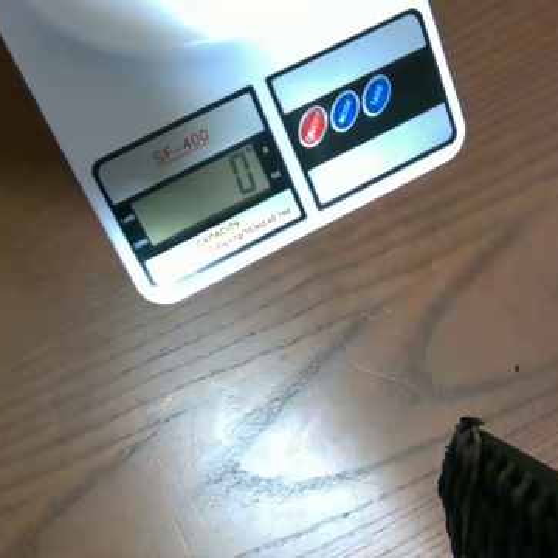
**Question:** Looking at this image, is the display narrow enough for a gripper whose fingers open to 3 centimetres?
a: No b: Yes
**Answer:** b

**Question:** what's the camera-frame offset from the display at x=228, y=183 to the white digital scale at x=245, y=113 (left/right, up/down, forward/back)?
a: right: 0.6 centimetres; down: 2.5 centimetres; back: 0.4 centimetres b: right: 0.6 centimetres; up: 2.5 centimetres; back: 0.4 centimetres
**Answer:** b

